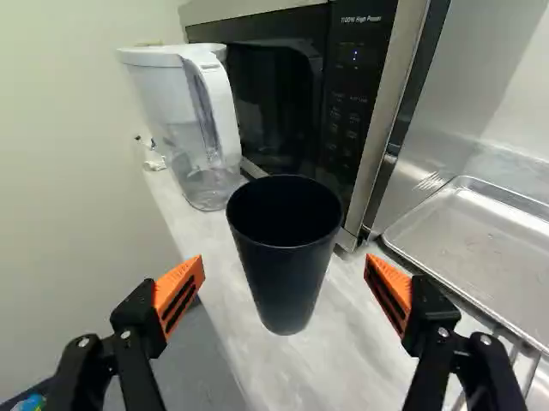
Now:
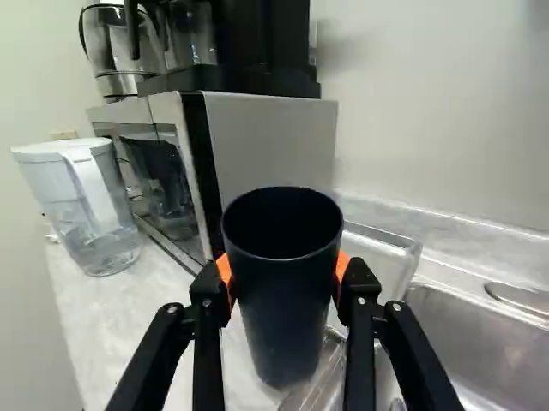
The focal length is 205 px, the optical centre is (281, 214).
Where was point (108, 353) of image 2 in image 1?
[239, 299]
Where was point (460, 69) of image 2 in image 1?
out of view
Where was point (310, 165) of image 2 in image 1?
[487, 96]
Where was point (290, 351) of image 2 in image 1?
moved
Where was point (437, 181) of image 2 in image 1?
out of view
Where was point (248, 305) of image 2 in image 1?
moved
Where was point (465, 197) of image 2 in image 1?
out of view
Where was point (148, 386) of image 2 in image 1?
on the gripper
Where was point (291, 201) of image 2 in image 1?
moved
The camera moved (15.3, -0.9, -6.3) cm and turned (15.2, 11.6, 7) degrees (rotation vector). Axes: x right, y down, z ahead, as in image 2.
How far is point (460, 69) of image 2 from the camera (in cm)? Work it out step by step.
Same point in image 1: out of view, so can't triangulate
Estimated depth ≈ 37.0 cm
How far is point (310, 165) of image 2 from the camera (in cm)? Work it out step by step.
Same point in image 1: (487, 96)
Lens distortion: too large to triangulate
Estimated depth ≈ 44.1 cm
